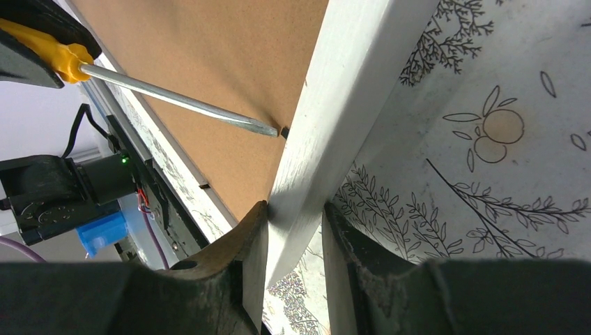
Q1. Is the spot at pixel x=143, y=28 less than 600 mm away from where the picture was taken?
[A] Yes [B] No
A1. A

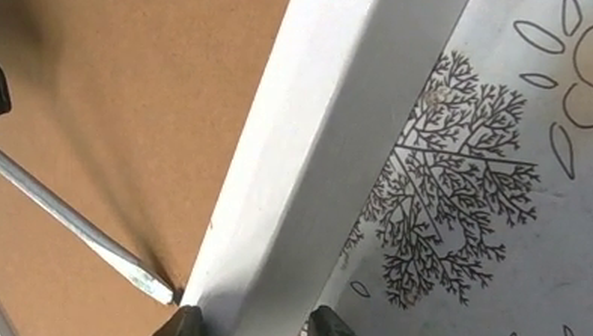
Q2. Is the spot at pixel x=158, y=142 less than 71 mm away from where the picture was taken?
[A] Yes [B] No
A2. B

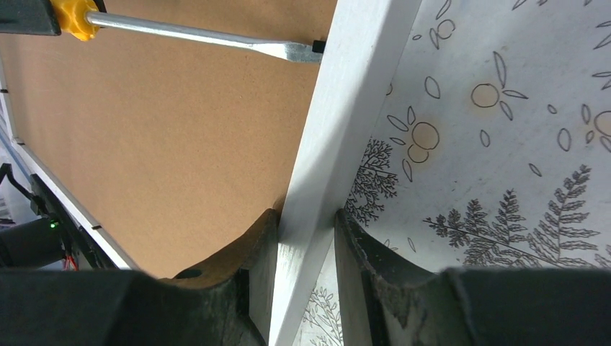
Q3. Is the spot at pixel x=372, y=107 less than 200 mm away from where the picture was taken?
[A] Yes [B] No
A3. A

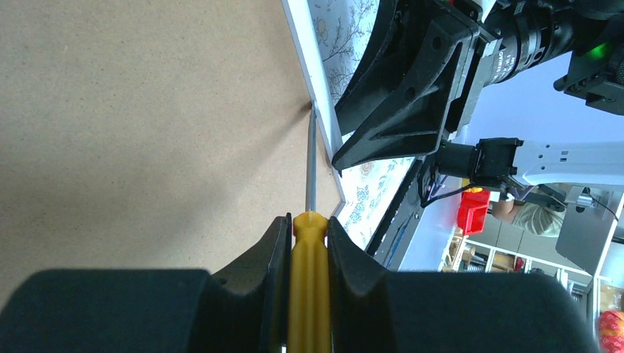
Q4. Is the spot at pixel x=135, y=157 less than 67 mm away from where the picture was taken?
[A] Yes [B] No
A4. B

